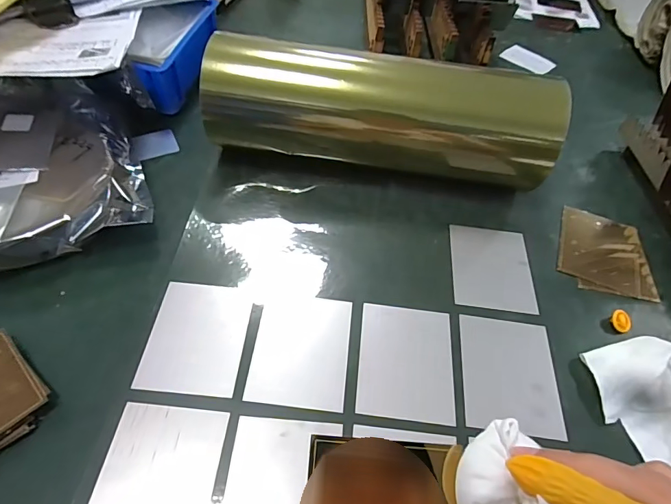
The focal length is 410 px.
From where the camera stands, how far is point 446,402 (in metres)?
0.333

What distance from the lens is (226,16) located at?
26.92 inches

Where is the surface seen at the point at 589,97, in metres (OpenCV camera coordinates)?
(0.368, -0.223, 0.596)

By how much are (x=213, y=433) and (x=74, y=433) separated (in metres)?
0.099

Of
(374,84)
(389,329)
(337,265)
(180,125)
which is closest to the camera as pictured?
(389,329)

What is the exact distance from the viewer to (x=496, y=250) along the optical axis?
1.406ft

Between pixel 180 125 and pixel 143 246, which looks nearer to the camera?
pixel 143 246

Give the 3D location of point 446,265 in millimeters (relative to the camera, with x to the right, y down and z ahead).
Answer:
(112, 13, 414)

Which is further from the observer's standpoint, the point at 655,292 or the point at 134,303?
the point at 655,292

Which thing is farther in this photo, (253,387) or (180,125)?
(180,125)

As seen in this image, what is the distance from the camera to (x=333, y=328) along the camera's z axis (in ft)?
1.206

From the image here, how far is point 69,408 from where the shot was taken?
1.014ft

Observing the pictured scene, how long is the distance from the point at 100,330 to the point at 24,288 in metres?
0.089

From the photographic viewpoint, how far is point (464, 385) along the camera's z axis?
342 mm

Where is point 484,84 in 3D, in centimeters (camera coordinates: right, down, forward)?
(15.5, -17.5, 42.8)

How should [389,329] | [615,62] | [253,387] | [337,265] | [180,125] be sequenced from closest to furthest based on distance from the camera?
1. [253,387]
2. [389,329]
3. [337,265]
4. [180,125]
5. [615,62]

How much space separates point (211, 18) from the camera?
56.7 cm

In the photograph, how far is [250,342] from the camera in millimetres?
353

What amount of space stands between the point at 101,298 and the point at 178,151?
0.201 m

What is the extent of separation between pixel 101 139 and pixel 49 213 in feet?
0.366

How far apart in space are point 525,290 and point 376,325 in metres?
0.154

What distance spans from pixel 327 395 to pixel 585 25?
2.632 ft

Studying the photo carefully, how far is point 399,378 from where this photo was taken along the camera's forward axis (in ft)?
1.125
